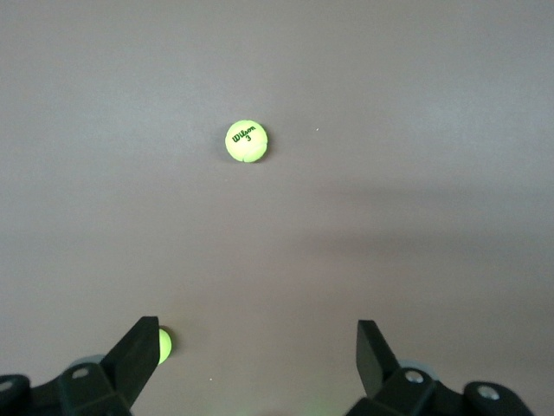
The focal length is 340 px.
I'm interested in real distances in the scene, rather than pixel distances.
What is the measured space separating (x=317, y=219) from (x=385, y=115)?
218mm

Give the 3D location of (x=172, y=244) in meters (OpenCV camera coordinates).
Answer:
(-0.200, 0.062, 0.627)

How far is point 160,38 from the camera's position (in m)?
0.562

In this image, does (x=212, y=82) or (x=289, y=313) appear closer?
(x=212, y=82)

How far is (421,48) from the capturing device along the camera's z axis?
1.840ft

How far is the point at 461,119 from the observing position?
581 mm

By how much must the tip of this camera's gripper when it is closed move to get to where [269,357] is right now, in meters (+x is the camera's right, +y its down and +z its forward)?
(-0.010, 0.228, 0.502)

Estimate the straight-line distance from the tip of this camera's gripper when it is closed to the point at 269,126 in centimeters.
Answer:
47.2

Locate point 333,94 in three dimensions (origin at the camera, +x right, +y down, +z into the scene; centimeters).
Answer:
(9.3, -20.2, 57.5)

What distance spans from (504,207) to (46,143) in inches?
32.91

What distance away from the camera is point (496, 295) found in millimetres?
637

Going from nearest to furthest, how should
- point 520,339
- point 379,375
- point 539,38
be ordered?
point 379,375
point 539,38
point 520,339

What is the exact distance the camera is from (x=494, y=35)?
21.88 inches

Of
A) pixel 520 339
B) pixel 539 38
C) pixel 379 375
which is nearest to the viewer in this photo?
pixel 379 375

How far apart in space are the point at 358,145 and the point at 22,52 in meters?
0.598

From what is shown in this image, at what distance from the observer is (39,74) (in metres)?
0.575

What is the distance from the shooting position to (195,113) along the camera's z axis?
584 millimetres

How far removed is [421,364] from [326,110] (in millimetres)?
527

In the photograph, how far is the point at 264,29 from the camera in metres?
0.558

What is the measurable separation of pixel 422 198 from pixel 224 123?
38.0 cm

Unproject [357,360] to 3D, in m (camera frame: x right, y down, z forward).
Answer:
(0.039, 0.075, 0.167)

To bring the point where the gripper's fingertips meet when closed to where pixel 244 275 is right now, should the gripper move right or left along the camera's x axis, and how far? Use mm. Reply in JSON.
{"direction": "left", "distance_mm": 56}

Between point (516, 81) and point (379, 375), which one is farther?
point (516, 81)

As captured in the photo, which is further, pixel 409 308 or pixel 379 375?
pixel 409 308

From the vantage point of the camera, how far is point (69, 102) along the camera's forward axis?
0.582m

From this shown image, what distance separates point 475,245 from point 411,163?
200mm

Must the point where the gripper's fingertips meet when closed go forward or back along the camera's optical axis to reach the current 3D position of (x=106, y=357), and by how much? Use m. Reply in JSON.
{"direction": "back", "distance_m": 0.047}
